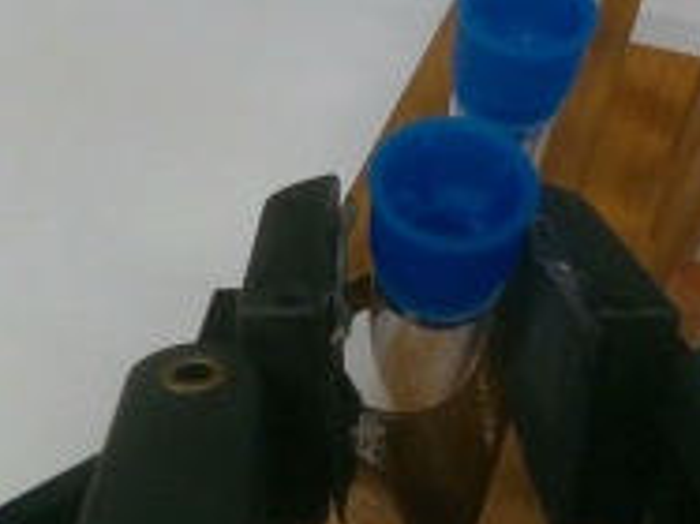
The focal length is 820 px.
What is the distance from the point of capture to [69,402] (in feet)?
0.68

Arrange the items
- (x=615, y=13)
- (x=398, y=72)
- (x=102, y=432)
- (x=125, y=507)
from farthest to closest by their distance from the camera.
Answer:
1. (x=398, y=72)
2. (x=102, y=432)
3. (x=615, y=13)
4. (x=125, y=507)

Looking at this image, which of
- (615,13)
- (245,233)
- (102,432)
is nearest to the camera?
(615,13)

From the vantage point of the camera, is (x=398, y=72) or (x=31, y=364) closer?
(x=31, y=364)

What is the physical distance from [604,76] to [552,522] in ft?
0.30

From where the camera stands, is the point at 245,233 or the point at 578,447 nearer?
the point at 578,447

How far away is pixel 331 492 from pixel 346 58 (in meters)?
0.22

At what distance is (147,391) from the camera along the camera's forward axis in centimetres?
6.9

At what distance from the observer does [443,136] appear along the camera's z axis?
0.07 meters

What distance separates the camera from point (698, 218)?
153 millimetres

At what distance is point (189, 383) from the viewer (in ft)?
0.23

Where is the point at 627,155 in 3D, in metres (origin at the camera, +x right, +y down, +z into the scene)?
(0.077, -0.030, 0.227)

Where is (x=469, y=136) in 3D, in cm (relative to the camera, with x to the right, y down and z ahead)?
(1.1, -1.2, 7.5)

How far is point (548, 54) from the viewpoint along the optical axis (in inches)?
2.98

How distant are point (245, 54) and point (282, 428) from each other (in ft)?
0.74

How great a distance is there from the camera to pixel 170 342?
0.713 ft

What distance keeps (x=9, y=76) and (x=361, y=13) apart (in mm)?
129

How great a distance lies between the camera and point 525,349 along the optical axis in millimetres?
86

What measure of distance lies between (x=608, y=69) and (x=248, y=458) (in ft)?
0.37

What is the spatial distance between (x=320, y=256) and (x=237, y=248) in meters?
0.15

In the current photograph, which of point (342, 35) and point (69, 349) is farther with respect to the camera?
point (342, 35)

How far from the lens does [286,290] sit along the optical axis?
0.253ft

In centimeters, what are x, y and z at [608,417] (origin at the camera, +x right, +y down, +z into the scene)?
(2.3, 1.4, 7.5)
